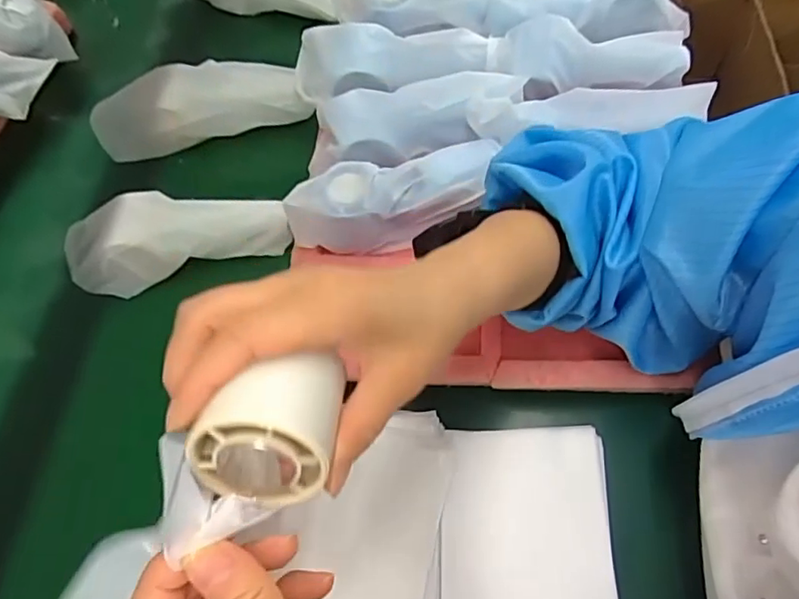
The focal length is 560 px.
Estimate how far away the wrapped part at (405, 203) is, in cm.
46.8
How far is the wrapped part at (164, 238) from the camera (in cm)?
48.9
